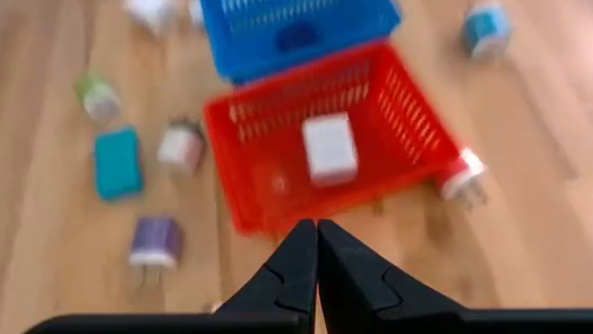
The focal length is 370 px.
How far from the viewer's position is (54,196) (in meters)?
0.322

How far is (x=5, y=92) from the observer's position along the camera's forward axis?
1.268ft

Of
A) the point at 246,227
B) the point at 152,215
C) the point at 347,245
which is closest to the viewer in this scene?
the point at 347,245

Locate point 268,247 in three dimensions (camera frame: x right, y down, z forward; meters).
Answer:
(-0.022, 0.062, 0.283)

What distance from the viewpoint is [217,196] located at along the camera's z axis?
0.307 meters

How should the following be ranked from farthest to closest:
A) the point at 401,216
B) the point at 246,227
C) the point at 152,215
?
the point at 152,215, the point at 401,216, the point at 246,227

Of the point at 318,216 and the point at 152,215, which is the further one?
the point at 152,215

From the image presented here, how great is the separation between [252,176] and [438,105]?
17.2cm

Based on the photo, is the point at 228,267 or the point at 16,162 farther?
the point at 16,162

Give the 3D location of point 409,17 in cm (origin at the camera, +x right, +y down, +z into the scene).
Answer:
(11.2, -14.9, 37.3)

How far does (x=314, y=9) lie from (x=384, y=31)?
0.112 m

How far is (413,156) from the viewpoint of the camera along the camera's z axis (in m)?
0.288

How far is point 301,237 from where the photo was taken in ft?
0.298

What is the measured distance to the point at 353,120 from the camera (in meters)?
0.323

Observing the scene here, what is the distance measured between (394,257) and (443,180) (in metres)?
0.065

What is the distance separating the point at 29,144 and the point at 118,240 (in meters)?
0.150

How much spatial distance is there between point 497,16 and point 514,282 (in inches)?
8.68

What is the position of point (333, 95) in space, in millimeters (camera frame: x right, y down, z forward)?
(31, -60, 313)

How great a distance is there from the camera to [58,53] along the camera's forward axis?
0.404 m

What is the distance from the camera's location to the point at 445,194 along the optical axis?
27.1cm

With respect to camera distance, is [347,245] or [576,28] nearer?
[347,245]

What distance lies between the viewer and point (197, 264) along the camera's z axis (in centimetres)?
28.2

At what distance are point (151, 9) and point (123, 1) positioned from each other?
0.078 m
